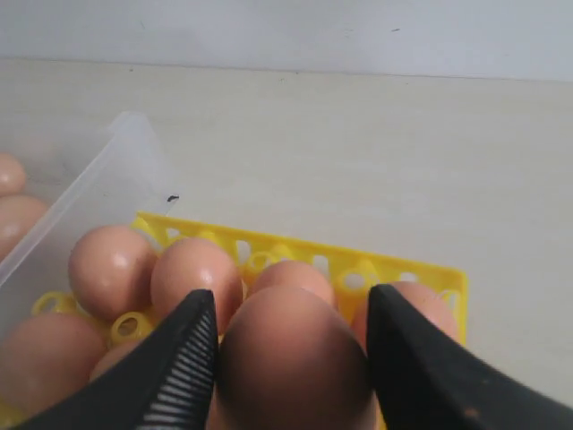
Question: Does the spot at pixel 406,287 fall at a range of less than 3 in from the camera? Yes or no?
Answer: no

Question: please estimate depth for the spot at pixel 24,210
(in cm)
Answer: The spot at pixel 24,210 sits about 27.4 cm away.

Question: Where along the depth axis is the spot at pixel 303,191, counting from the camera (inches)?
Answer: 12.5 in.

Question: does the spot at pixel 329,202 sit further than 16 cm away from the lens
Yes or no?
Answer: yes

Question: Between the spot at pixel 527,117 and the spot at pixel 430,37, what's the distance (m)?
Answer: Looks like 0.101 m.

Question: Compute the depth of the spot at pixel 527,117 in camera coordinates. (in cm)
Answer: The camera is 34.0 cm from the spot at pixel 527,117.

